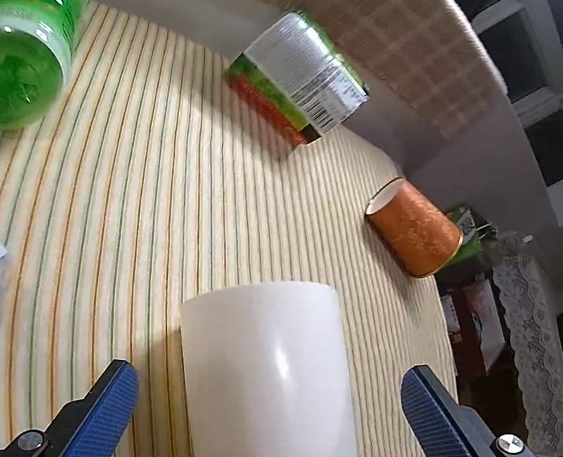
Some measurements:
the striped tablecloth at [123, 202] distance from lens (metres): 0.18
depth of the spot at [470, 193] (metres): 0.69
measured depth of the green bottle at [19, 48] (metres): 0.11
